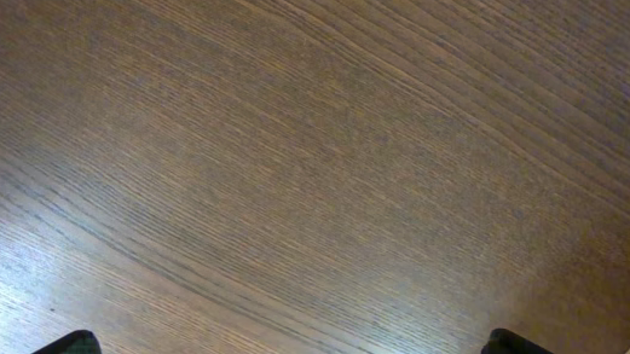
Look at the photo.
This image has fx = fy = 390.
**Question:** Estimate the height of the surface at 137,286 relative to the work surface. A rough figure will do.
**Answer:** Around 0 cm

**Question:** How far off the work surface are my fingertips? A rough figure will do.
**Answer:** Around 14 cm

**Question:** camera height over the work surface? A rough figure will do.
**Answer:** Around 22 cm

